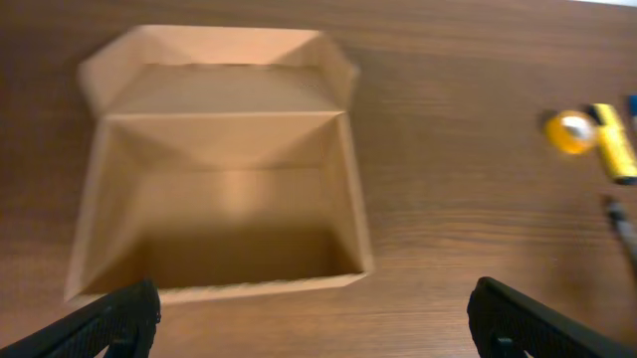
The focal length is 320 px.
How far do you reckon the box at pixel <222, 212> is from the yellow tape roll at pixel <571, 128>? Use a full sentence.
Going straight from the box at pixel <222, 212> to the yellow tape roll at pixel <571, 128> covers 44.7 centimetres.
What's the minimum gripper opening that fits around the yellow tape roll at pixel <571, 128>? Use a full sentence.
The true width of the yellow tape roll at pixel <571, 128> is 6.2 centimetres.
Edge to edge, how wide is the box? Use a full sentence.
To fit around the box, the fingers should spread 19.4 centimetres.
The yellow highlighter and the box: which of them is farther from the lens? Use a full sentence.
Of the yellow highlighter and the box, the one sitting further away is the yellow highlighter.
